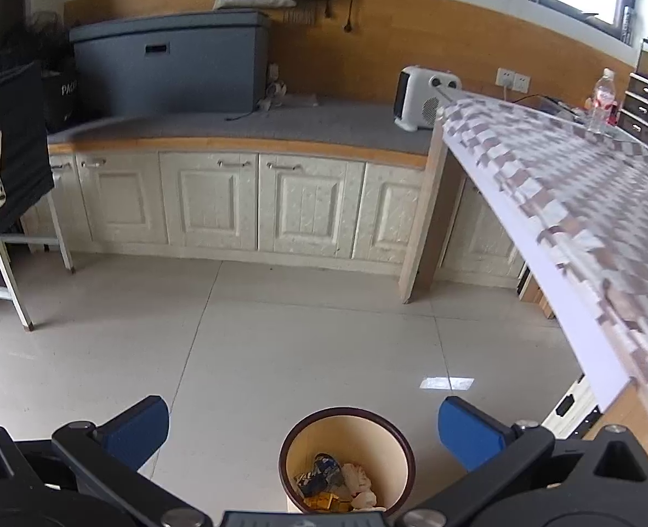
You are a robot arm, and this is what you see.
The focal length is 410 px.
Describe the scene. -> Two gripper arms with blue pads reach in from the bottom of the view, with a round bin holding some trash between them. Behind it are a shiny tiled floor and a row of cream cabinets under a grey counter with a large grey storage box on top. A table with a patterned cover stands on the right, and part of a dark-covered chair is on the left.
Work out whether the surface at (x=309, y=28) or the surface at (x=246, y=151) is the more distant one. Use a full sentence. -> As for the surface at (x=309, y=28) and the surface at (x=246, y=151), the farther away is the surface at (x=309, y=28).
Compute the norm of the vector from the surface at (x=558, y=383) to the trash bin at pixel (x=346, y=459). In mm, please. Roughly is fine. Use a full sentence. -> The surface at (x=558, y=383) and the trash bin at pixel (x=346, y=459) sit about 816 millimeters from each other.
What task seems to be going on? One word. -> Cleaning
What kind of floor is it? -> The floor is made of shiny, light-coloured tiles.
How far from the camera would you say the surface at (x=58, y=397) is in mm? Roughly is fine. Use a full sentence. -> The surface at (x=58, y=397) is at a depth of 943 millimeters.
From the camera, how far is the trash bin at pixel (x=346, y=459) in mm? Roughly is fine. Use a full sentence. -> Seen from the camera, the trash bin at pixel (x=346, y=459) lies at a depth of 824 millimeters.
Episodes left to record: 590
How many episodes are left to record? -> There are 590 episodes left to record.
